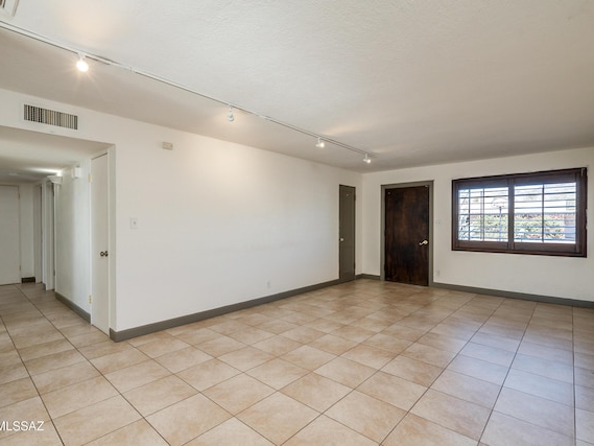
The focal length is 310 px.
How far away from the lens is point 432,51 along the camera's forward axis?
2238 millimetres

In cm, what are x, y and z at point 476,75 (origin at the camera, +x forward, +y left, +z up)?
(262, -151, 124)

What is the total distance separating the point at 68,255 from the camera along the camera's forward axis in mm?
5125

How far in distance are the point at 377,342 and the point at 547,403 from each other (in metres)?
1.58

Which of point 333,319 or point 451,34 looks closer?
point 451,34

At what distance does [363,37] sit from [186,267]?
11.4 ft

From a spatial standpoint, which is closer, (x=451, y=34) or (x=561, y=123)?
(x=451, y=34)

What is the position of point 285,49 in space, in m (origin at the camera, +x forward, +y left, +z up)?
(2.20, 0.09, 1.25)

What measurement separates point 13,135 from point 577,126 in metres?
6.65

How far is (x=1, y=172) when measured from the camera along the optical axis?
5637 mm

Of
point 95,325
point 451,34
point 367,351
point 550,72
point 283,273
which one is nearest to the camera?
point 451,34

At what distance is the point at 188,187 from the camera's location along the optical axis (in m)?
4.21

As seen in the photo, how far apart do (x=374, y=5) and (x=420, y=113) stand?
199cm

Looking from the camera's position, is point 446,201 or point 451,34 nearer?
point 451,34

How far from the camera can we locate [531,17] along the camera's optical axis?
1880 mm

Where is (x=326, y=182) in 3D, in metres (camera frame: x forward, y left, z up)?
(6.64, -0.62, 0.88)

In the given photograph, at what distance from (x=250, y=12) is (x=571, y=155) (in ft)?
19.6

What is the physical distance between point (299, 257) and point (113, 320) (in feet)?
10.8

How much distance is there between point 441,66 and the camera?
2452 millimetres

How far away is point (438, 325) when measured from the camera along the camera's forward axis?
14.1 ft

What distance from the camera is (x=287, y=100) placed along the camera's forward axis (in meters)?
3.13

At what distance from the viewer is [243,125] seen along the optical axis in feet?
12.8

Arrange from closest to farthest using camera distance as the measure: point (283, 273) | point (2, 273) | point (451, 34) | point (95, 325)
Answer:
point (451, 34) < point (95, 325) < point (283, 273) < point (2, 273)
